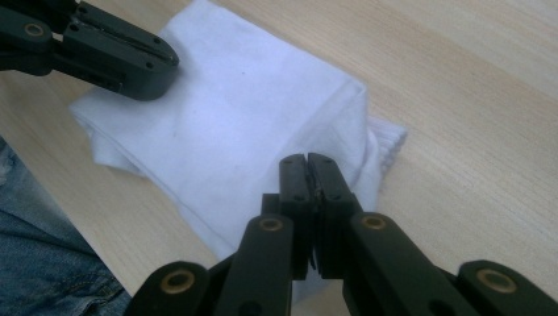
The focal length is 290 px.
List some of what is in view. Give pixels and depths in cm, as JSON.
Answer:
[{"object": "cloth", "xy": [230, 119], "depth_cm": 11.7}]

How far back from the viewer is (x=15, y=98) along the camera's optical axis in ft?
0.59

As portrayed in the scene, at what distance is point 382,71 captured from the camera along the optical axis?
0.13m

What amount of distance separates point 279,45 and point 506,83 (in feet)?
0.32

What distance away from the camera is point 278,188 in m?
0.11

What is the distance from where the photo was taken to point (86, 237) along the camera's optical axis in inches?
6.06

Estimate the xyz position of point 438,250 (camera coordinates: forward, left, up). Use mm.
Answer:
(116, -66, -38)

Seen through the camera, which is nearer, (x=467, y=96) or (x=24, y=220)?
(x=467, y=96)

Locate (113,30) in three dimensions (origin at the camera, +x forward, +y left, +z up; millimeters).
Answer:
(122, 70, 54)

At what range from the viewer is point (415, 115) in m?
0.13

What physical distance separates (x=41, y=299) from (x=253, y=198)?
0.680ft

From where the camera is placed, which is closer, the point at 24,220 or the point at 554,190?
the point at 554,190

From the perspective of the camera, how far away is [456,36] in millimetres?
128

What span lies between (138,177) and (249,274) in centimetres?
12.2

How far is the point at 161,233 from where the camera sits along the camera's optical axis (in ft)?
0.47

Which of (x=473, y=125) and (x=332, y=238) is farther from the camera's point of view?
(x=473, y=125)

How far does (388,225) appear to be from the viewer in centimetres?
6.7

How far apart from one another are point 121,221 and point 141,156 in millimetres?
52
